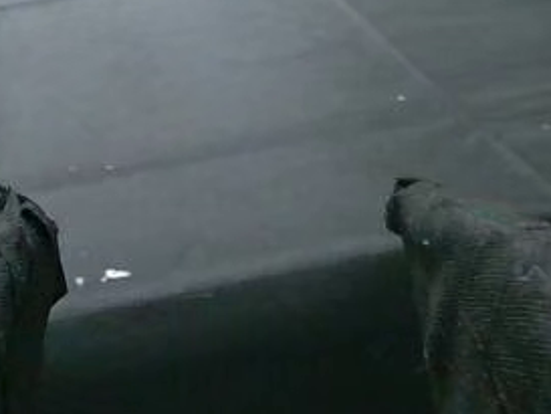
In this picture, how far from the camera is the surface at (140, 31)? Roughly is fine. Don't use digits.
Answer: Three hundred seventy-nine millimetres
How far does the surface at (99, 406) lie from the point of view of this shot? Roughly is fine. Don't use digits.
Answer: Two hundred thirteen millimetres
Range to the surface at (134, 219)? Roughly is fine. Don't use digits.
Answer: Two hundred fifty-four millimetres
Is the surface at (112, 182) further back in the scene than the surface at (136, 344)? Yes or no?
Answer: Yes
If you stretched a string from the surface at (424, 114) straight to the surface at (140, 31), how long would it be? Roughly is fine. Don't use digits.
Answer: One hundred fifty-one millimetres
